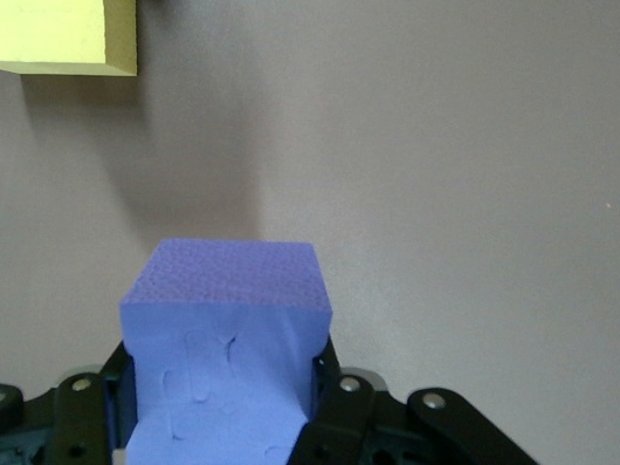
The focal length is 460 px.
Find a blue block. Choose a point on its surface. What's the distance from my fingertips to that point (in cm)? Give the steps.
Where the fingertips would meet: at (229, 360), depth ~ 16.4 cm
Blue block: at (226, 319), depth ~ 12.8 cm
Ahead = object depth - fingertip depth = 12.8 - 16.4 = -3.6 cm
Right of the fingertips ~ 0.2 cm
Down from the fingertips ~ -2.6 cm
Straight-line distance = sqrt(ahead**2 + right**2 + down**2) = sqrt((-3.6)**2 + 0.2**2 + (-2.6)**2) = 4.4 cm
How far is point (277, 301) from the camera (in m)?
0.129
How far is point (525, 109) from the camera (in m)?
0.252
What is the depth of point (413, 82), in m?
0.247
